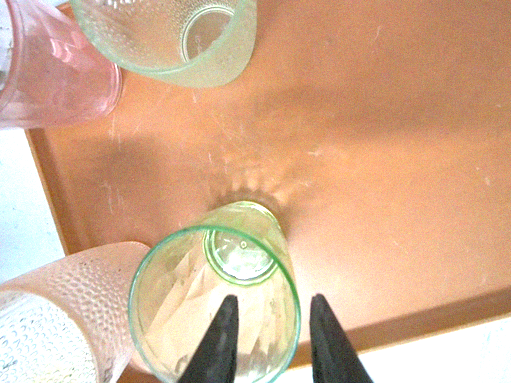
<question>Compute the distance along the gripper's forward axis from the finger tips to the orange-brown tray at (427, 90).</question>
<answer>approx. 10.7 cm</answer>
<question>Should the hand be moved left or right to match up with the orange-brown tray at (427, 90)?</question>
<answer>right</answer>
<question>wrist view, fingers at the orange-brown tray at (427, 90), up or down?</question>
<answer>up</answer>
